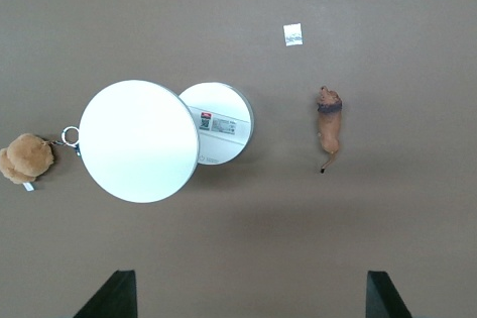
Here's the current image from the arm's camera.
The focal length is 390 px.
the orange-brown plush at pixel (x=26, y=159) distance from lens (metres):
0.569
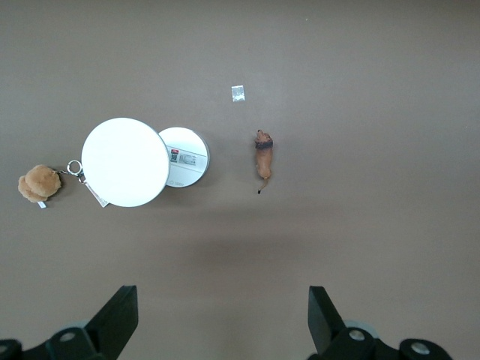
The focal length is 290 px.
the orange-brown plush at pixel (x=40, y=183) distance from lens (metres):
0.569
